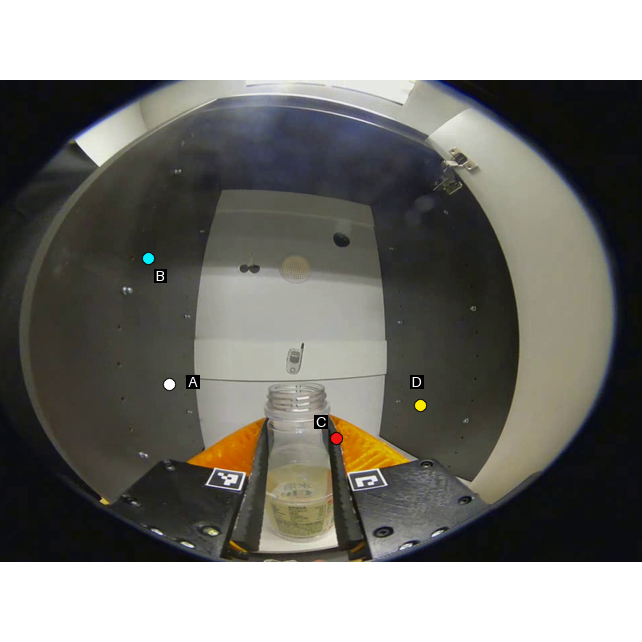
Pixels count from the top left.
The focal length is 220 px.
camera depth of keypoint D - 274 mm
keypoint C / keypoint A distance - 206 mm
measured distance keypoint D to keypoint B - 396 mm
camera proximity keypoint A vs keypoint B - Keypoint B
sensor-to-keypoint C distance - 102 mm
